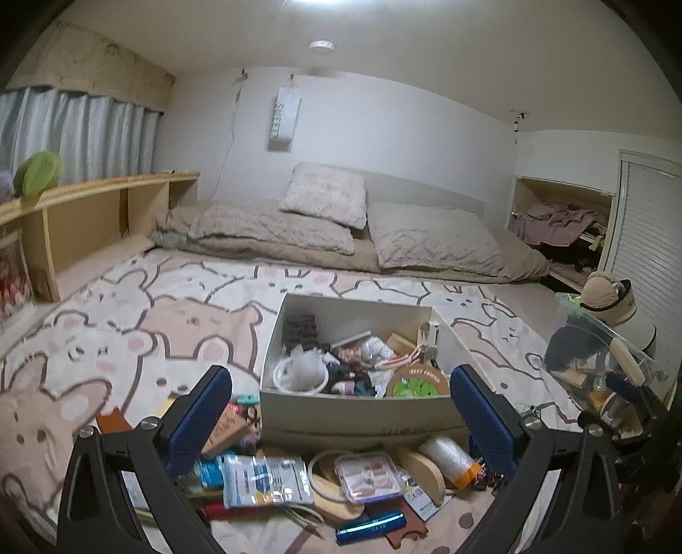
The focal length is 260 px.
closer one? the plastic-wrapped roll @ (446, 456) / the printed sachet @ (267, 480)

The printed sachet.

Depth of the white open box @ (354, 416) from the viewer, in cm?

27.6 centimeters.

Tell me the distance from the viewpoint to the round green-printed tin @ (418, 382). In cm, please.

36.7 centimeters.

what is distance of point (183, 164) to the camera
In cm, please.

114.9 centimeters.

What distance separates point (444, 460) from the camera, in cm?

26.2 centimeters.

Does point (186, 468) lie farther from the camera than point (174, 155)? (Y/N)

N.

At what distance from the camera does point (390, 103) appear, in cm?

112.3 centimeters.

